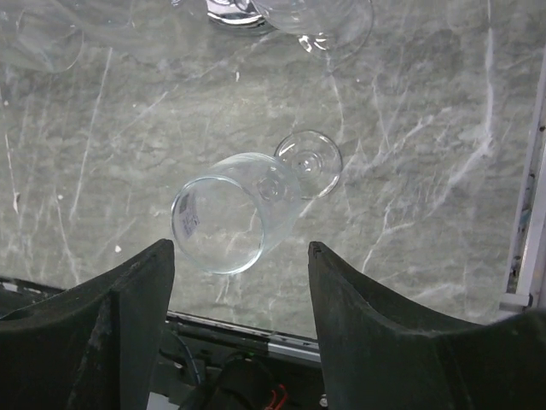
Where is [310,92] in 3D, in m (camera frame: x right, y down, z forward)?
(0.036, -0.107, 0.356)

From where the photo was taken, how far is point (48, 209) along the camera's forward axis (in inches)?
19.07

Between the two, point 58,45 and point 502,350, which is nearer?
point 502,350

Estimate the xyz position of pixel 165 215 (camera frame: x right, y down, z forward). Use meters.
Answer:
(-0.128, 0.013, 0.433)

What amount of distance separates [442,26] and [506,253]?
8.08 inches

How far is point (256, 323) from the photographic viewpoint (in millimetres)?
430

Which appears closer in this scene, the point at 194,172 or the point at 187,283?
the point at 194,172

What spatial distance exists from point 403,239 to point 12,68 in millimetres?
511

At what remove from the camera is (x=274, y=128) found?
37.3 cm

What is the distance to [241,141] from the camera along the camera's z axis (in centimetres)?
38.6

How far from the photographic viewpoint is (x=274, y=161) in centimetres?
37.8

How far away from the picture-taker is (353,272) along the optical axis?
0.111 m

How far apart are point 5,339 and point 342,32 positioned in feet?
1.153

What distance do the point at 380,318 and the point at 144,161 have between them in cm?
39.6

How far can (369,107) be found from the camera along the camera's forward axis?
34.4 centimetres

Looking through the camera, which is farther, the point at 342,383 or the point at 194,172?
the point at 194,172

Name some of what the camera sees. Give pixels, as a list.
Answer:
- wine glass [239, 209]

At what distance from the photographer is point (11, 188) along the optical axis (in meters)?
0.496
